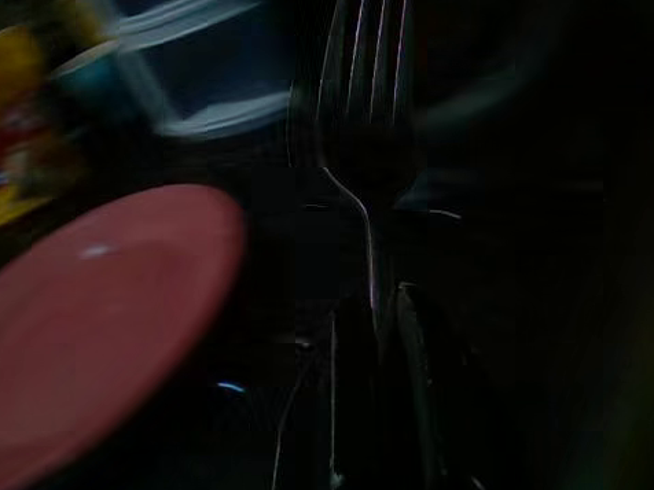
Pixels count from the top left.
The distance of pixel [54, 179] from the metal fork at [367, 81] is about 0.494 m.
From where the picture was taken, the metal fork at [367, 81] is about 0.139 m away.
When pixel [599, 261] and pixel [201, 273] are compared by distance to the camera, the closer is pixel [599, 261].
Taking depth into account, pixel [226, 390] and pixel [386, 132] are 0.154 m apart.
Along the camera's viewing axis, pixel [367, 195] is 0.130 m out.
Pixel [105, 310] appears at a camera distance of 0.330 m.
